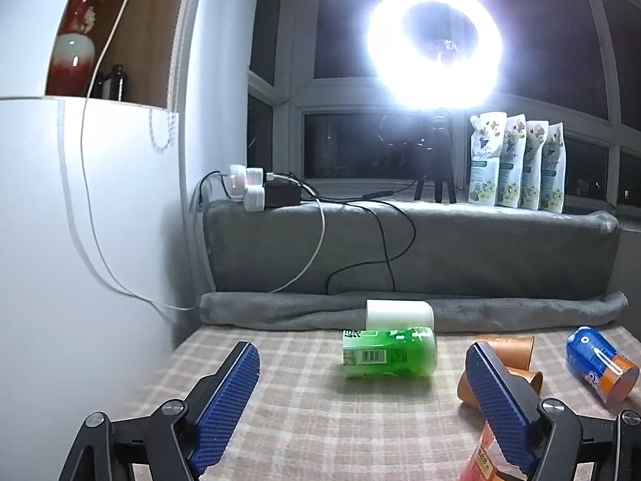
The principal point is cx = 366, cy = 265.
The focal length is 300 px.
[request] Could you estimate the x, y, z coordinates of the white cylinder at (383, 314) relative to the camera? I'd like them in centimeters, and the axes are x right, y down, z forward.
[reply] 2.9, 7.1, 42.1
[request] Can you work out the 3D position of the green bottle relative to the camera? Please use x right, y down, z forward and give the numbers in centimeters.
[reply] 4.2, 10.9, 35.9
